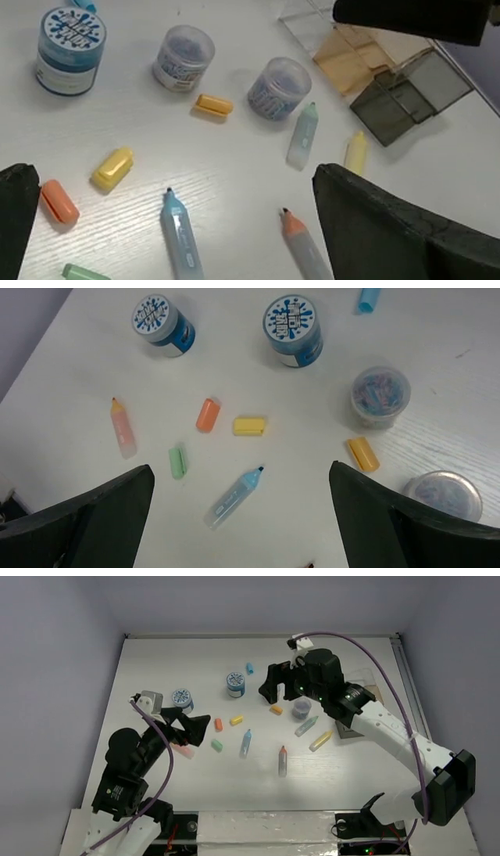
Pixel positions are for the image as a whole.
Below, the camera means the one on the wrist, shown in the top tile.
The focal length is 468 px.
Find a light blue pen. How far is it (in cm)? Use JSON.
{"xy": [182, 245], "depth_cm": 42.5}
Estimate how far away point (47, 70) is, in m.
0.459
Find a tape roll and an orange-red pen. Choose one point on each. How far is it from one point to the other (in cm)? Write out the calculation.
Tape roll: pixel (70, 51), depth: about 43.6 cm
Orange-red pen: pixel (309, 255), depth: about 46.5 cm
Difference in the image plane: about 30.5 cm
Depth difference = 46.5 - 43.6 = 2.9 cm
Straight-line distance = sqrt(difference in the image plane^2 + depth difference^2) = sqrt(30.5^2 + 2.9^2) = 30.6 cm
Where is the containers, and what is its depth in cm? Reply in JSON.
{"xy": [350, 56], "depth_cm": 60.7}
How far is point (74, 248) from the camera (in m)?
0.402
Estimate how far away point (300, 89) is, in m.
0.541
